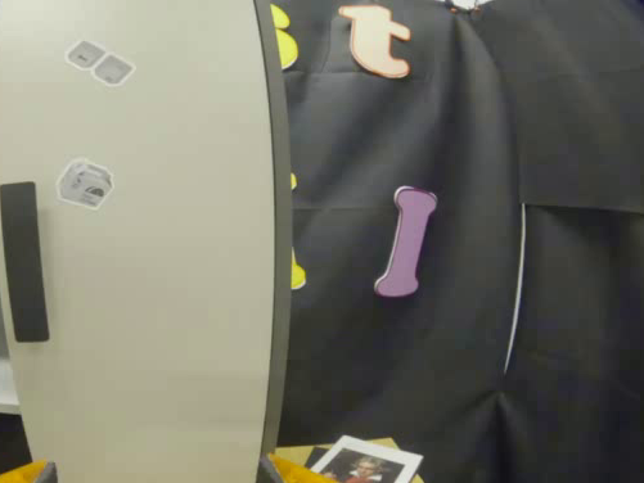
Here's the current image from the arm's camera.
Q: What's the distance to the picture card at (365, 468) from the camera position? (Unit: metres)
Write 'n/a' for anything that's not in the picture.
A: 0.611
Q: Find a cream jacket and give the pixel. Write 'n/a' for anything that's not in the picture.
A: n/a
